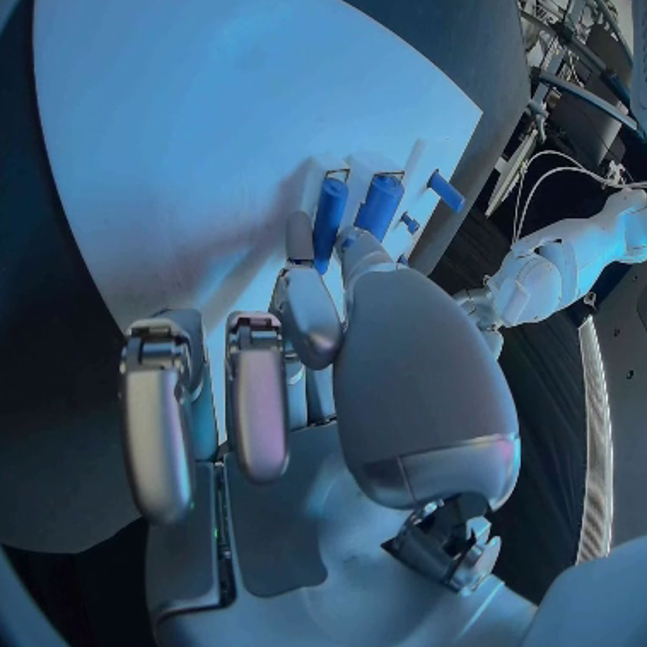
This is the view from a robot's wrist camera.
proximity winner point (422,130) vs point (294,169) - point (294,169)
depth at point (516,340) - 46.9 in
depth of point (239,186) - 3.8 in
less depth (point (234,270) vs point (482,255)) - point (234,270)
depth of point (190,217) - 3.5 in
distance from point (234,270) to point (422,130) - 7.0 in
